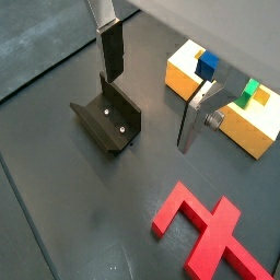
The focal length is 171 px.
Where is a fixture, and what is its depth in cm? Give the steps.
Pixel: (111, 119)
Edge pixels: (93, 99), (131, 140)
Size in pixels = sqrt((131 - 93)^2 + (140 - 99)^2) = 56 px
Real size ≈ 11.9 cm
Distance from the camera = focal length * real size / size in pixels = 171 * 11.9 / 56 = 36.3 cm
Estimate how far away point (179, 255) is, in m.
0.26
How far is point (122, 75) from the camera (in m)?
0.43
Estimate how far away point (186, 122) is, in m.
0.12
